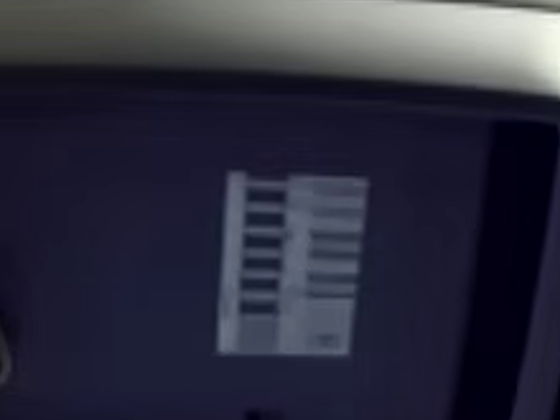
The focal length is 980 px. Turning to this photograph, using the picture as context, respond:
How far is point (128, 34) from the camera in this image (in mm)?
238

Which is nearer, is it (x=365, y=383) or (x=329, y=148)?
(x=329, y=148)

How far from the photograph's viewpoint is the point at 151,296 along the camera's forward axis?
9.96 inches

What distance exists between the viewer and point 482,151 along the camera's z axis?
249 mm

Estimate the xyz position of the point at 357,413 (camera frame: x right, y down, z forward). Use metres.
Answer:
(0.022, 0.057, 0.270)

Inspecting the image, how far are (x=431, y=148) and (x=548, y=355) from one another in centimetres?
6.1

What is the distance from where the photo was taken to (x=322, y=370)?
264 mm

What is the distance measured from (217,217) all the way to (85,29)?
58 mm

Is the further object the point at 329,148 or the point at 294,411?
the point at 294,411

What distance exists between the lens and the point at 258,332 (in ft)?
0.850

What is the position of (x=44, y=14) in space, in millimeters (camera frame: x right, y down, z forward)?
(-57, -49, 234)

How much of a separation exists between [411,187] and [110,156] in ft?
0.251

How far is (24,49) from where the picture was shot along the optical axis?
23.6 centimetres

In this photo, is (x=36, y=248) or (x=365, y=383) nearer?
(x=36, y=248)

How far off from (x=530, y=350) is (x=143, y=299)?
10.2cm

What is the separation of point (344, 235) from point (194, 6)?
0.070 m

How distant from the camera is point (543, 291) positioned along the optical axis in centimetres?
24.0

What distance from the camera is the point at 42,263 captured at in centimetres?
24.7

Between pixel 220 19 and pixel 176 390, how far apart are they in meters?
0.100

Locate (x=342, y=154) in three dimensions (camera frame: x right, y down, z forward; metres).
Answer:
(0.016, -0.014, 0.246)

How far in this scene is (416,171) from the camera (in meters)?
0.250
